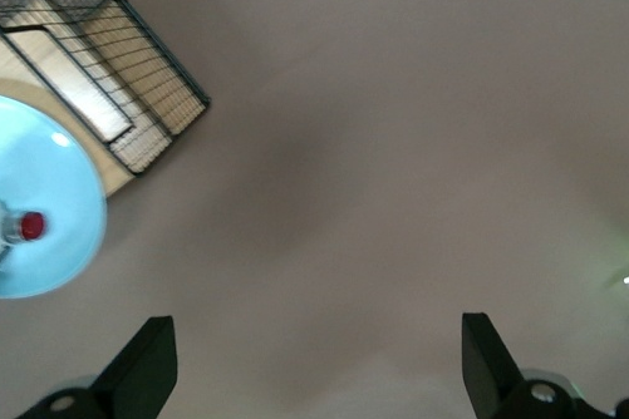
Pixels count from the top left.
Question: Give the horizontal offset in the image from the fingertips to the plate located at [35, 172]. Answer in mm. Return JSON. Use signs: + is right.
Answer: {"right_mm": -250}

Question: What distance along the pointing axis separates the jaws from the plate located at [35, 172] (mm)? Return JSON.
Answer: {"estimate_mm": 243}

